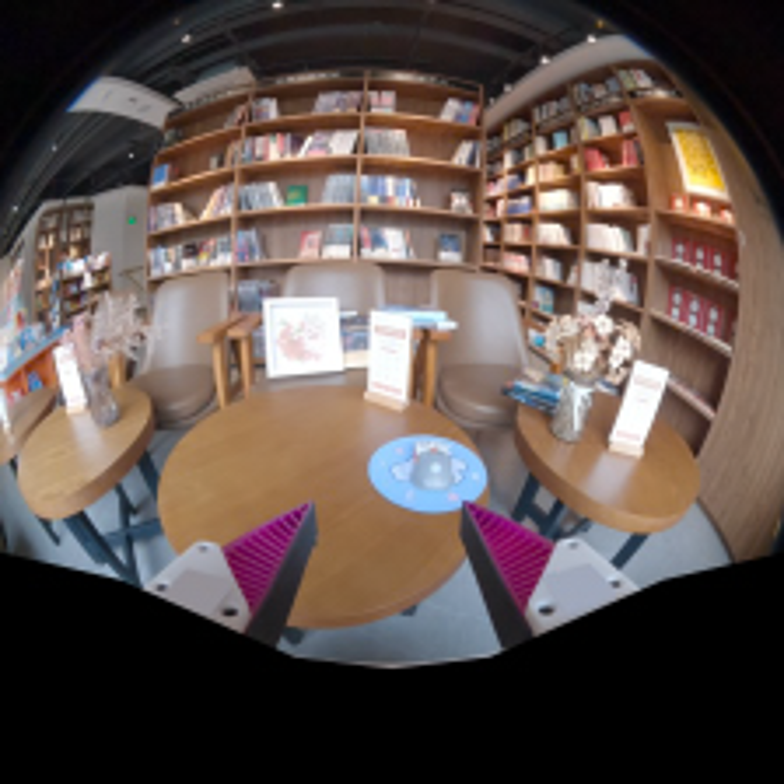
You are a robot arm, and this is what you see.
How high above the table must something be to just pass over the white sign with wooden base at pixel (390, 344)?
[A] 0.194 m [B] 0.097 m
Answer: A
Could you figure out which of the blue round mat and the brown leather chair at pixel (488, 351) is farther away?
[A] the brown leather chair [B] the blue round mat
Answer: A
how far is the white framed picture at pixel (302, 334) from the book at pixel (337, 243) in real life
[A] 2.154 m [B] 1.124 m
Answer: B
